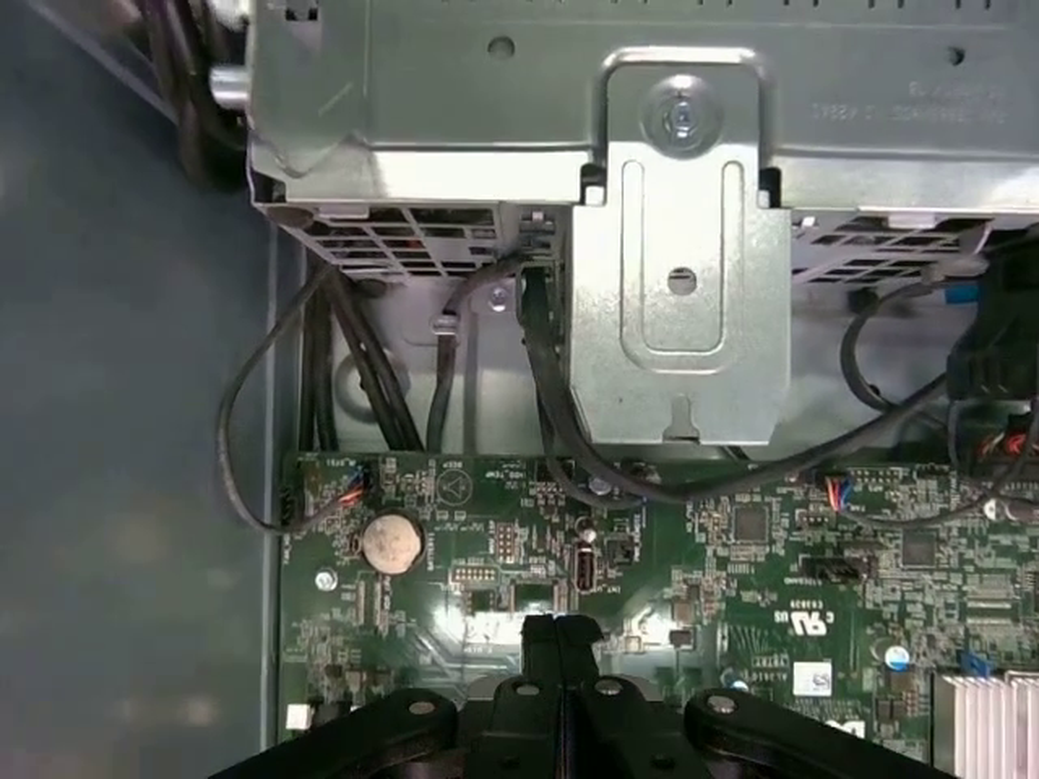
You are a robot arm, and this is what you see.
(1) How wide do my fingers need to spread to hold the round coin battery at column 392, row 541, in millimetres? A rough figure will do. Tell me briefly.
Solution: Somewhere near 21 mm.
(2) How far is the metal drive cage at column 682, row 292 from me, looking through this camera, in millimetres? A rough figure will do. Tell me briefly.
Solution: 143 mm or so.
